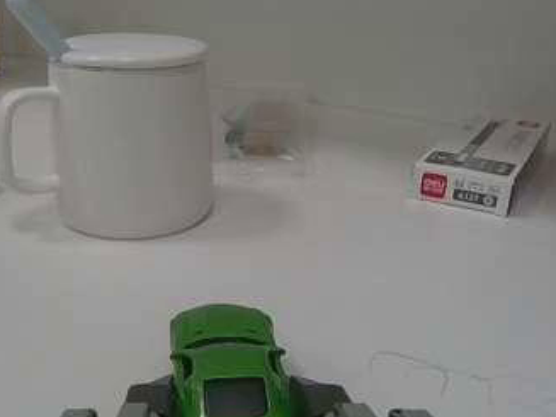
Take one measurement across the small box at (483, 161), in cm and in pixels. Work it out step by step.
True span ~ 5.8 cm
Edges: (428, 151), (524, 170)
Apparent span = sqrt((524 - 428)**2 + (170 - 151)**2) = 98 px
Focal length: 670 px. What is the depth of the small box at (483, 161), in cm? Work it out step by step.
Distance = focal length * true span / apparent span = 670 * 5.8 / 98 = 39.7 cm
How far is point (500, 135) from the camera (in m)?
0.453
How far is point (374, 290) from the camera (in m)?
0.307
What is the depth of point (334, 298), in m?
0.301
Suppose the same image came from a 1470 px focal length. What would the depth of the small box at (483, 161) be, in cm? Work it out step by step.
Distance = focal length * true span / apparent span = 1470 * 5.8 / 98 = 87.0 cm
